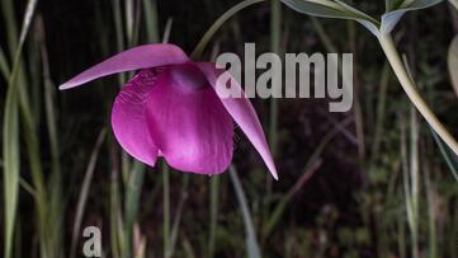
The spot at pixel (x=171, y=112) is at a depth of 18.3 cm.
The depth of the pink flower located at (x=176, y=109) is 18.3 cm.
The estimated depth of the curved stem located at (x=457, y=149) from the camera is 15.7 cm.
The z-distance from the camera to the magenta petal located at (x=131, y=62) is 16.8 cm.
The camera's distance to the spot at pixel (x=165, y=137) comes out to 18.2 cm.
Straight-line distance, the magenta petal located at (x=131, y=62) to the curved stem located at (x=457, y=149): 5.0 cm.
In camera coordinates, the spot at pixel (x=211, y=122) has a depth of 18.4 cm.
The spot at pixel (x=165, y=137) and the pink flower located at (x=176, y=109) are 0.5 cm apart.
